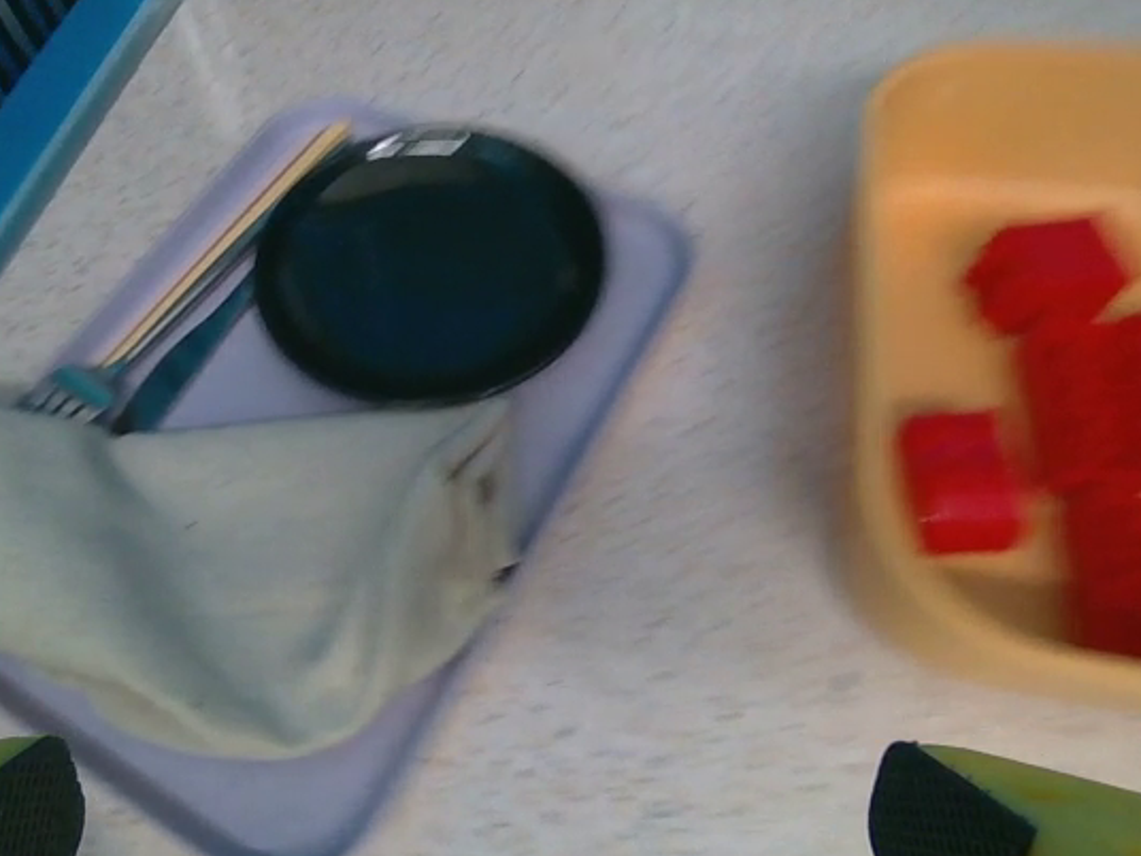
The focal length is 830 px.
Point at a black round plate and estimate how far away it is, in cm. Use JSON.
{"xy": [431, 265], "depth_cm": 35.2}
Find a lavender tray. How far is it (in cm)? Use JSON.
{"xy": [275, 822], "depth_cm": 26.8}
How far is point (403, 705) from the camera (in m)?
0.278
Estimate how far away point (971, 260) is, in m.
0.339
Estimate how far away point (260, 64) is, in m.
0.447
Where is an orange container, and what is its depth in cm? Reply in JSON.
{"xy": [988, 137], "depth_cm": 34.1}
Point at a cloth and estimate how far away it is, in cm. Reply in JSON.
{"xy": [241, 588], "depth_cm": 28.6}
